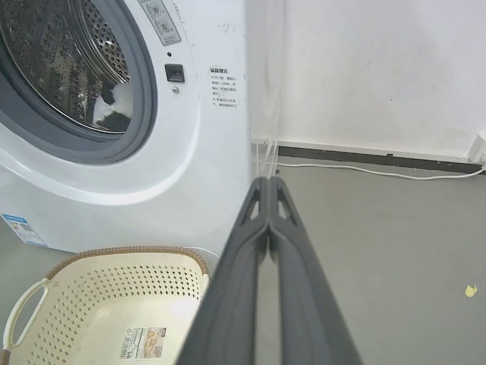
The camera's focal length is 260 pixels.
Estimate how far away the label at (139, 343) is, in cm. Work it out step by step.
Actual size ≈ 8.4 cm
Endpoints: (122, 343), (164, 343)
Size in pixels = 164 - 122 = 42 px
Distance = focal length × actual size / size in pixels = 260 × 8.4 / 42 = 52.0 cm
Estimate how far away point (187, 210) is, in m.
0.456
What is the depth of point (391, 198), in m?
0.831
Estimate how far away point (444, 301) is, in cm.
57.3
